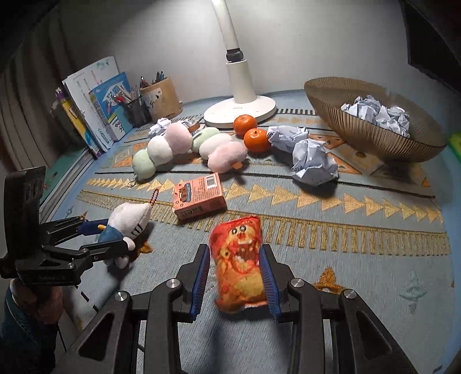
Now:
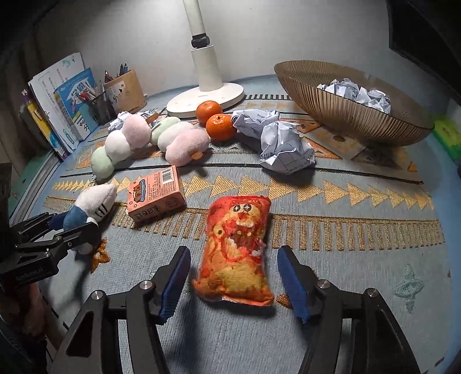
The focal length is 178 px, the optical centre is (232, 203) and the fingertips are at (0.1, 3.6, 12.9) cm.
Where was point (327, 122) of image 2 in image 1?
[350, 140]
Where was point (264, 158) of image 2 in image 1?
[295, 171]
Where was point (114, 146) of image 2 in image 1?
[156, 150]
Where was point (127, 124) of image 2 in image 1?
[170, 131]
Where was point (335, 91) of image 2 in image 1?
[357, 112]
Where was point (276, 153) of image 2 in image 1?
[305, 167]
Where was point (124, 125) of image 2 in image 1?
[166, 131]
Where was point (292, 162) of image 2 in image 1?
[318, 176]
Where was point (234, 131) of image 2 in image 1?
[269, 145]
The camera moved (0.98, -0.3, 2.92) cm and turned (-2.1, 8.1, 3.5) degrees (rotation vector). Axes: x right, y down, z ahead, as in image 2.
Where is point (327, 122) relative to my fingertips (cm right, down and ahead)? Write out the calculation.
Match in image 1: (350, 140)
Lens distortion: too large to triangulate
Depth by eye ≈ 17.7 cm
Right of the camera ≈ 11.5 cm
Down from the camera ≈ -9.8 cm
Offset = (right, down, depth) - fingertips = (11.5, -9.8, 17.7) - (0.1, 3.6, 12.9) = (11.4, -13.4, 4.8) cm
Would closing now pinch that exact spot? no
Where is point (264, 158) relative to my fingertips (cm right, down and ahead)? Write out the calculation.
Match in image 1: (295, 171)
Lens distortion: small
Without the rotation = (295, 171) rotated by (2.1, -8.1, -3.5) degrees = (266, 163)
Shift in y = 163 - 158 = 5 px, too small to triangulate
Depth by eye ≈ 17.0 cm
Right of the camera ≈ 3.2 cm
Down from the camera ≈ -4.5 cm
Offset = (right, down, depth) - fingertips = (3.2, -4.5, 17.0) - (0.1, 3.6, 12.9) = (3.1, -8.1, 4.1) cm
Would closing now pinch that exact spot? no
